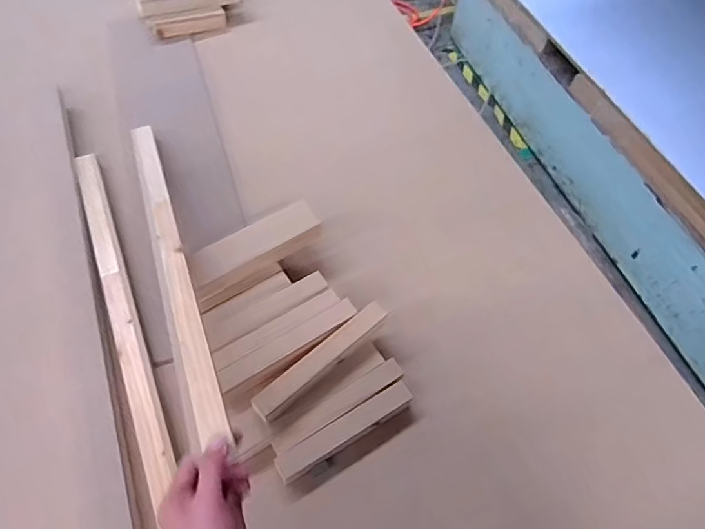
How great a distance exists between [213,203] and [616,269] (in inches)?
57.82

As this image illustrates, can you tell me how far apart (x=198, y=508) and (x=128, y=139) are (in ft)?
2.59

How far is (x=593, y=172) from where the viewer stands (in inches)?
67.78

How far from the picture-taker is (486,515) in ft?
2.33

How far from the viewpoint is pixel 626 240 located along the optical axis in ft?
5.48

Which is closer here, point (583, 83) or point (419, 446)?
point (419, 446)

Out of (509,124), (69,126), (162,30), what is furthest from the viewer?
(509,124)

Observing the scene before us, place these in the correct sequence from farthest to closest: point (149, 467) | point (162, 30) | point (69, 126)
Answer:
point (162, 30) → point (69, 126) → point (149, 467)

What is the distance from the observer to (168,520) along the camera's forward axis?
44.1cm

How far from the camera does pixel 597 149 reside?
1.67m

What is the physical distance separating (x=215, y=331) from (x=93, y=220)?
0.33 m

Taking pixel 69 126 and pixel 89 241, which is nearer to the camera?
pixel 89 241

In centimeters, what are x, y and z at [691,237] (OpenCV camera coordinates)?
(98.5, -7.9, 144.2)

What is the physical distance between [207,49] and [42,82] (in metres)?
0.36

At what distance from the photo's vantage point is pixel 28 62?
3.548 ft

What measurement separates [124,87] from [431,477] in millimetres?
977

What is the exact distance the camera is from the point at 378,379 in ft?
2.40

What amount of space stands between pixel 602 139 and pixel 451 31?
1.08 meters

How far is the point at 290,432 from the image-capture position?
0.68m

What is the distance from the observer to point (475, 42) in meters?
2.22

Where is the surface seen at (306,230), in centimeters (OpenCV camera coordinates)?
(-7.6, -5.5, 81.6)

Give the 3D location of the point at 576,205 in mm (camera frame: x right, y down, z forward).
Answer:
(841, -222, 1868)

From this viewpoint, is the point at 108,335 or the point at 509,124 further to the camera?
the point at 509,124
